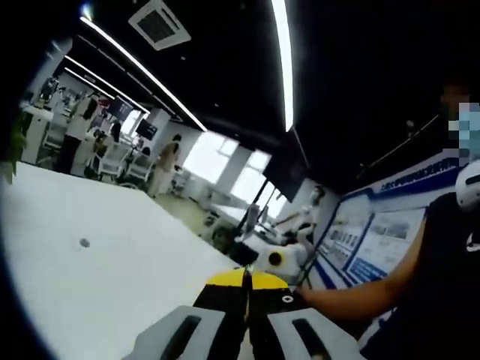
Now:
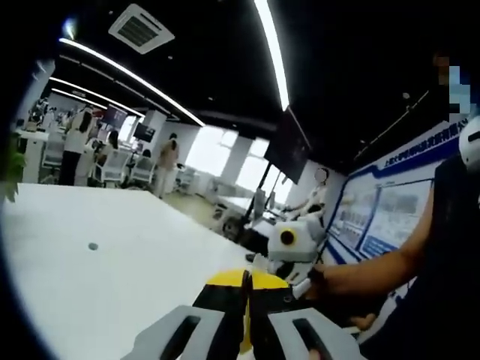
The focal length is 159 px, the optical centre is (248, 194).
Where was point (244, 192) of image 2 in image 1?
[237, 202]
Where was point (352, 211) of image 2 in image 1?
[343, 231]
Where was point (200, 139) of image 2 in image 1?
[200, 144]
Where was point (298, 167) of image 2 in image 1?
[294, 186]
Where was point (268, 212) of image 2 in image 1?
[260, 226]
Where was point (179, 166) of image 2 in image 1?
[176, 168]
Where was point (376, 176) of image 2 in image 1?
[371, 199]
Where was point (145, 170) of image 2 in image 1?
[143, 167]
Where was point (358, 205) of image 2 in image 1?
[349, 226]
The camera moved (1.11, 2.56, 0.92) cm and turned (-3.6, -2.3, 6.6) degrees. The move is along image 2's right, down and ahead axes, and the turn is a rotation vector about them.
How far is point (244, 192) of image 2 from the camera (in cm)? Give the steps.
Same point in image 1: (237, 202)
Lens distortion: small
Corrected for the turn = (237, 202) rotated by (3.6, 2.3, -6.6) degrees = (244, 193)
Disparity in y = 193 - 192 = 1 px, too small to triangulate
Depth by eye: about 450.6 cm
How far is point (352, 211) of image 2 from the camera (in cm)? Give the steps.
Same point in image 1: (343, 231)
Lens distortion: too large to triangulate
Depth by eye: about 268.6 cm
